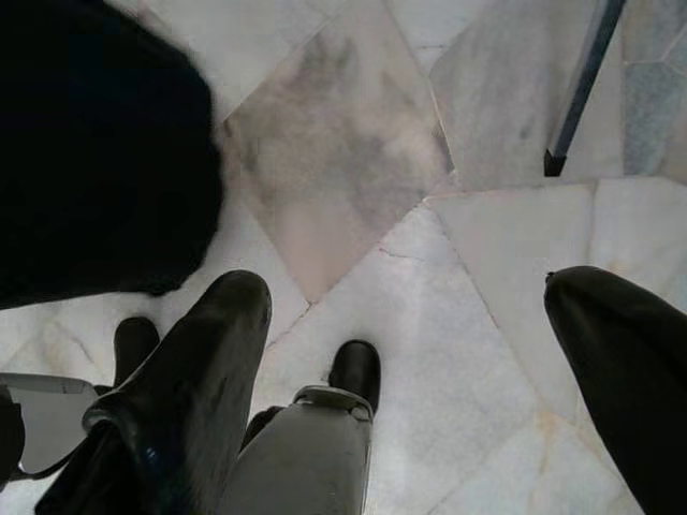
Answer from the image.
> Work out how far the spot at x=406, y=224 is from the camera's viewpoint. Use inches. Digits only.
25.4
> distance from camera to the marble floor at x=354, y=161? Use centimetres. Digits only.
66.0
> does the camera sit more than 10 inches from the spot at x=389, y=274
Yes
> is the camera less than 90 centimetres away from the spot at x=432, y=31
Yes
